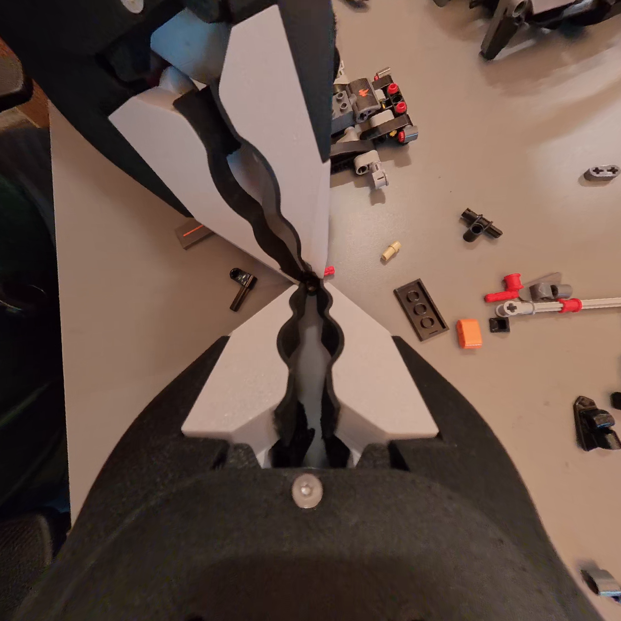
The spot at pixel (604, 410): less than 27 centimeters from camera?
Yes
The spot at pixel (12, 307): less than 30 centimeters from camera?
Yes
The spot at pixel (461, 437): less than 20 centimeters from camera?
Yes
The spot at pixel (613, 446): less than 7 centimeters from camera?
No
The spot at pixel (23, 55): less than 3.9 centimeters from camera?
No
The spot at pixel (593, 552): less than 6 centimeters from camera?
No
